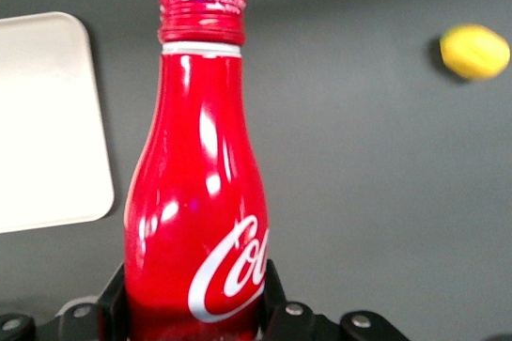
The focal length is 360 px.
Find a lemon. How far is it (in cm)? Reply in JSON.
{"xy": [474, 51], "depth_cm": 43.6}
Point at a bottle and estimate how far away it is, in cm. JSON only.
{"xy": [196, 210], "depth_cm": 10.4}
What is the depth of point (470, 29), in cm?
44.4
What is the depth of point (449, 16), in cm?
47.8
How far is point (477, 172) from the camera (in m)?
0.500
